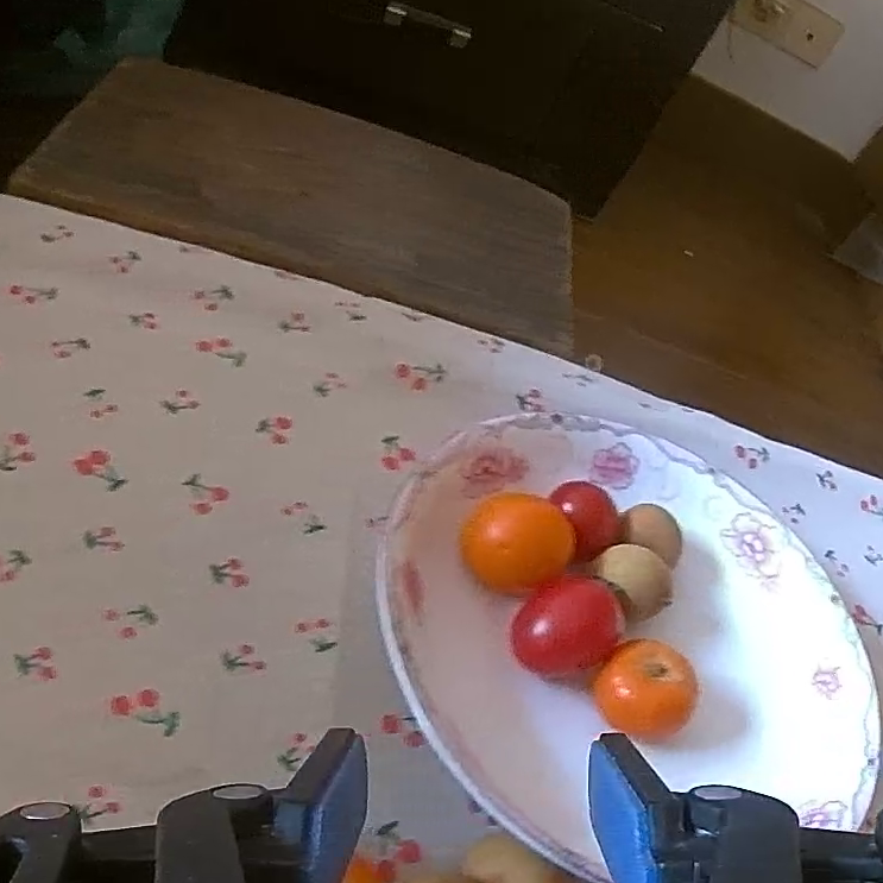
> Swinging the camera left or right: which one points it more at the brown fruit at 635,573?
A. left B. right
B. right
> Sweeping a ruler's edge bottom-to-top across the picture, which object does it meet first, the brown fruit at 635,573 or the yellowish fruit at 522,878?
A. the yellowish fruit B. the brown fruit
A. the yellowish fruit
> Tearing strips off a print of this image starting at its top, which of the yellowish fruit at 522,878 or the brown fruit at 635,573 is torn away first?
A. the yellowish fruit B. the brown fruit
B. the brown fruit
